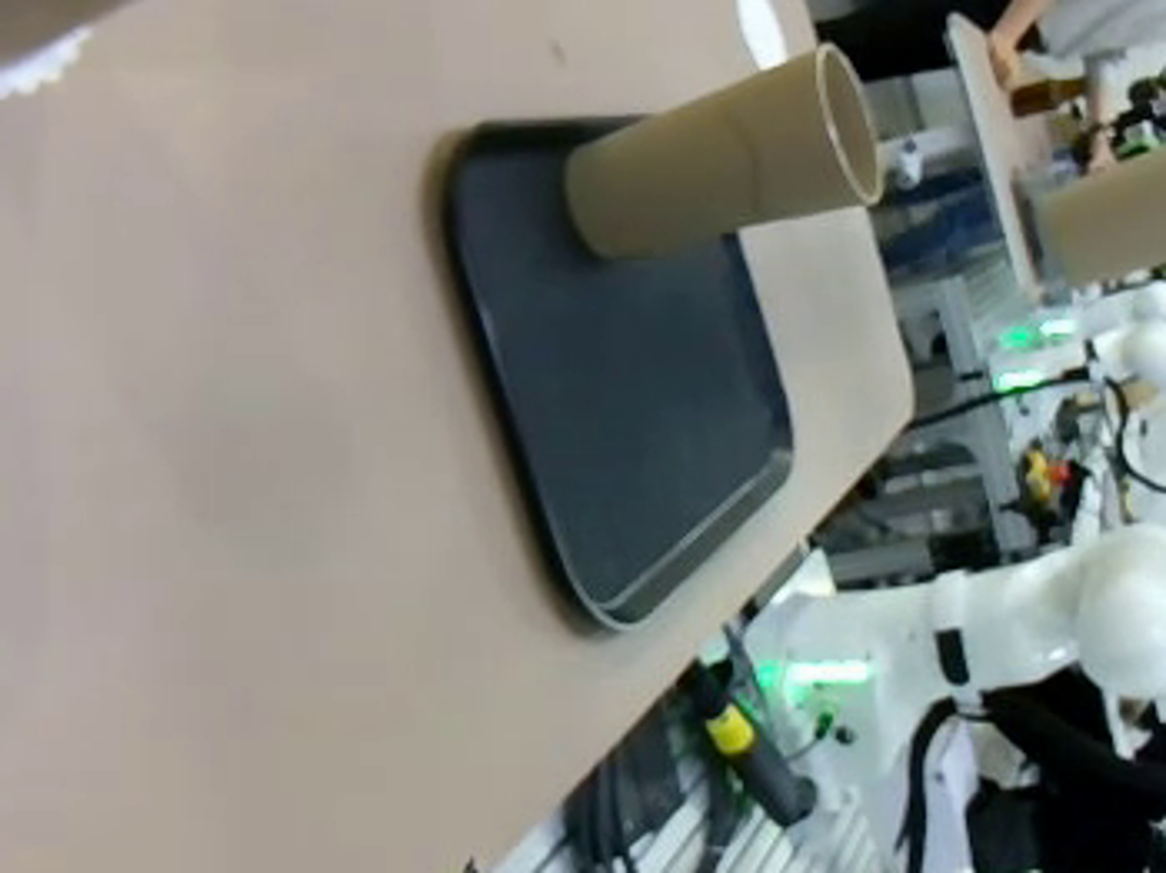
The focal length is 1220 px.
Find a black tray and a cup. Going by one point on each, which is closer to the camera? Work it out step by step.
Black tray: at (631, 371), depth ≈ 68.5 cm
Cup: at (777, 144), depth ≈ 59.4 cm
Comparison: 59.4 < 68.5
Answer: cup
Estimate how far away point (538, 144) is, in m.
0.632
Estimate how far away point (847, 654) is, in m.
1.106
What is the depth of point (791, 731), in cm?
109.5
